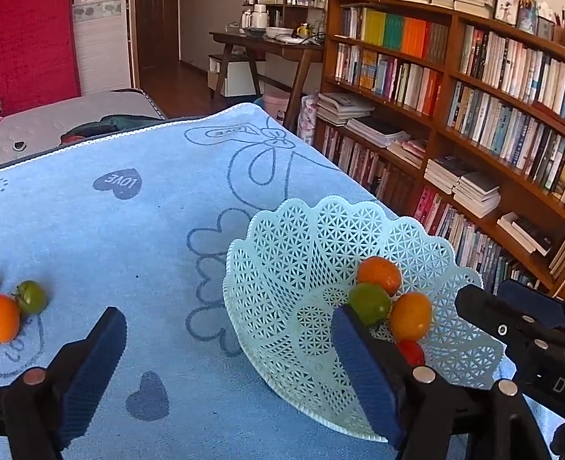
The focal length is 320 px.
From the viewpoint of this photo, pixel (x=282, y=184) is 0.40 meters away.
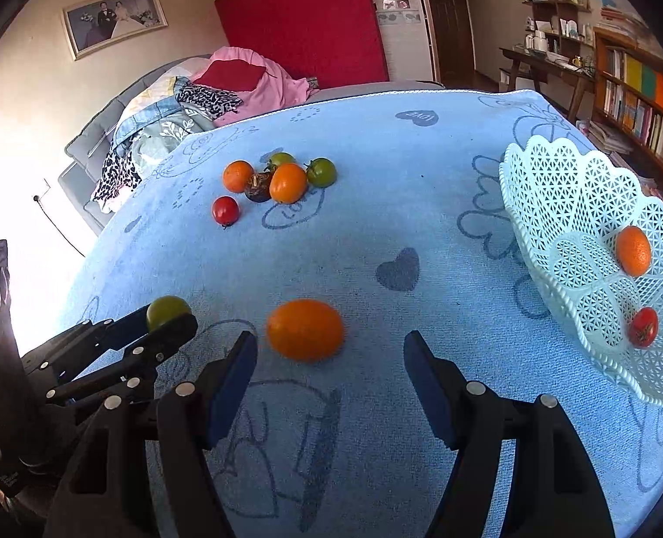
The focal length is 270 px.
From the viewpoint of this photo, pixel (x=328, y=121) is 0.39 meters away.
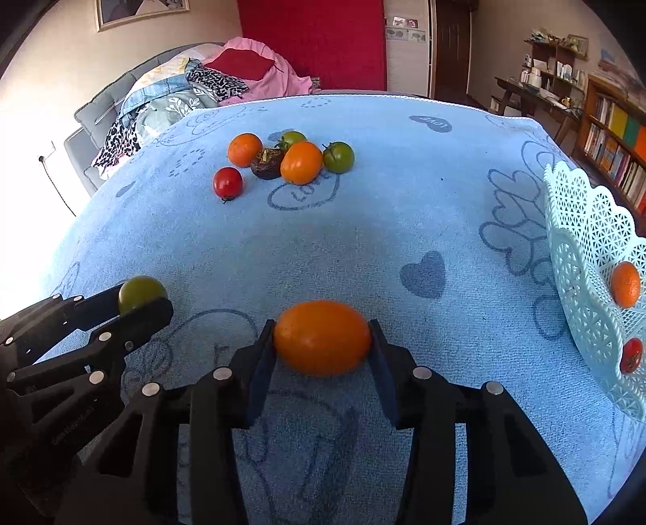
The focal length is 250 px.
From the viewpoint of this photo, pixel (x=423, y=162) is 0.23 meters away.
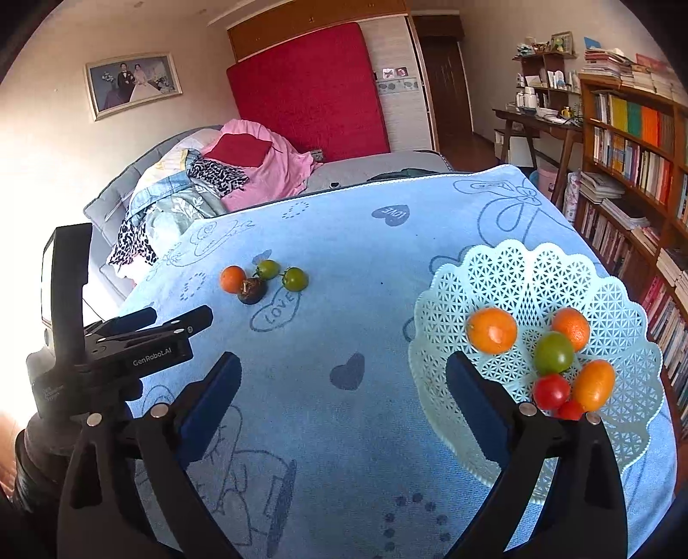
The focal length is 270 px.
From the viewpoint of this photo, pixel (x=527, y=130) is 1.86 meters away.
